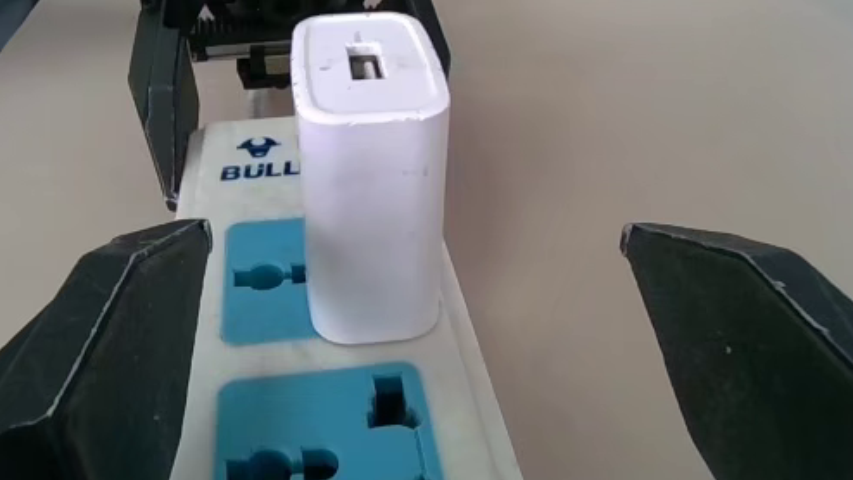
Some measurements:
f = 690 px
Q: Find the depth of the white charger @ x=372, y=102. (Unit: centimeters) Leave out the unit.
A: 10.5
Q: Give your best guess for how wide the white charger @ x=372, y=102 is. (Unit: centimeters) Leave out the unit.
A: 2.2
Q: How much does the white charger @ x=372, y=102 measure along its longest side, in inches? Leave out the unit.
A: 2.4
